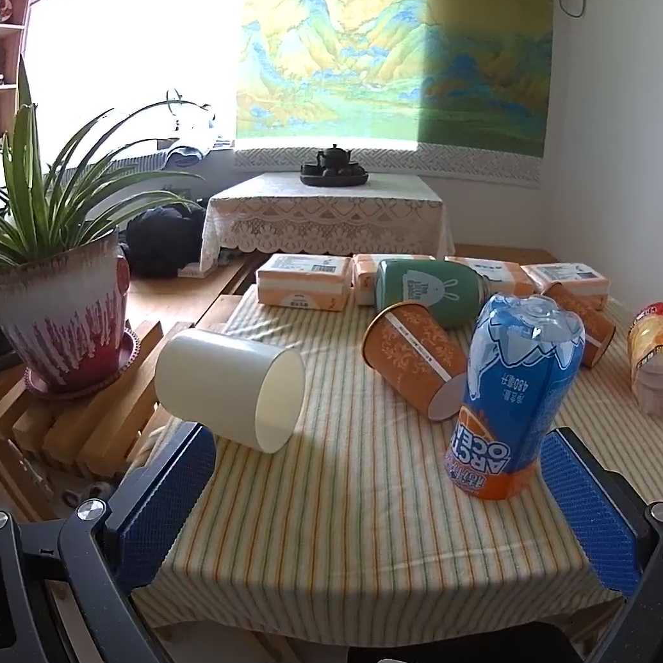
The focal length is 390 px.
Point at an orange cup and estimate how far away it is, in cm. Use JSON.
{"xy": [407, 345], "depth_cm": 30.4}
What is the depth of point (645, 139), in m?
1.06
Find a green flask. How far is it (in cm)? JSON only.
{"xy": [446, 287], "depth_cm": 40.4}
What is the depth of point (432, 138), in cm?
166.4
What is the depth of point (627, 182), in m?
1.20
